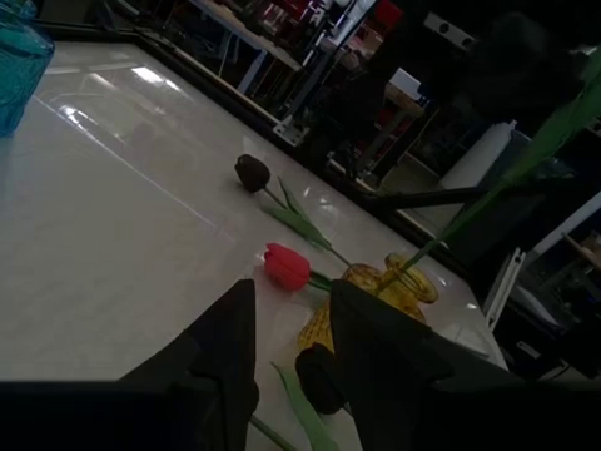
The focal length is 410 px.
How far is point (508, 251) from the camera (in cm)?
68.0
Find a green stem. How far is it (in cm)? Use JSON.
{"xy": [269, 432], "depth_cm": 24.4}
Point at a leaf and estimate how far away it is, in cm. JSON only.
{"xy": [286, 217], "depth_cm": 49.2}
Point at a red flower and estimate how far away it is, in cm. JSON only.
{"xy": [286, 263], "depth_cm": 36.7}
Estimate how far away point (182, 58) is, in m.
0.73
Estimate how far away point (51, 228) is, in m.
0.27
